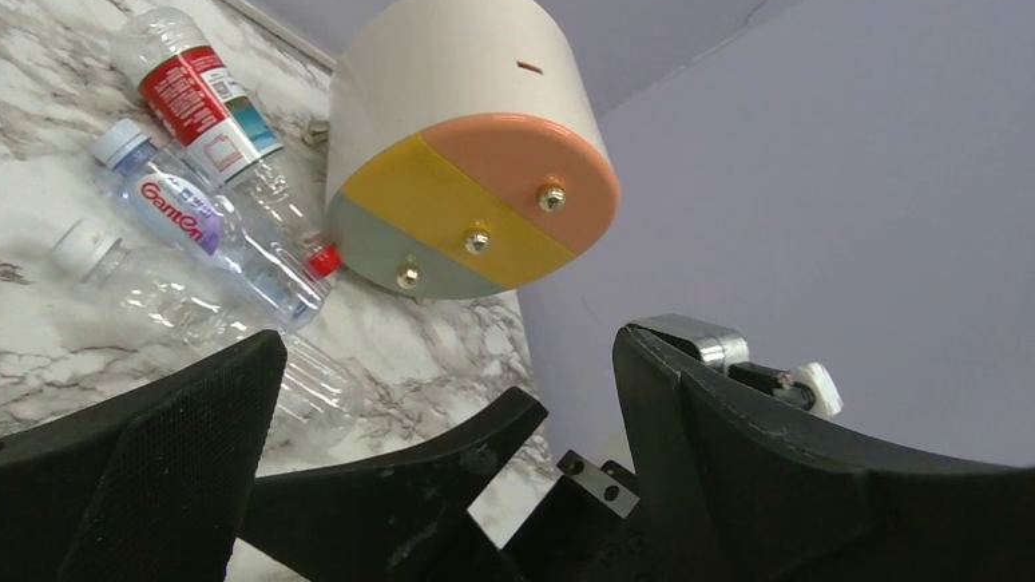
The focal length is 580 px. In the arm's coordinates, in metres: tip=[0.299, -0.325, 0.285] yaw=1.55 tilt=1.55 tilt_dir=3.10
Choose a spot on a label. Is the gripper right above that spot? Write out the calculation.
Label: pixel (199, 101)
Spot straight below the gripper: (30, 527)
Error right in the image ≈ -0.025 m (as if seen from straight overhead; perspective puts the point's pixel right of the landing spot)
Error up in the image ≈ 0.274 m
Image right, in the arm's axes = (cos(yaw), sin(yaw)) = (cos(1.55), sin(1.55)) = (0.021, 1.000)
Image up, in the arm's axes = (-sin(yaw), cos(yaw)) = (-1.000, 0.021)
Move = error right × image right + error up × image up = -0.025 × (0.021, 1.000) + 0.274 × (-1.000, 0.021) = (-0.275, -0.019) m
Target = tip + move = (0.299, -0.325) + (-0.275, -0.019) = (0.024, -0.344) m
Length of the move = √((-0.275)² + (-0.019)²) = 0.276 m
Lined up (within 0.02 m)? 0.276 ≥ 0.02, so no
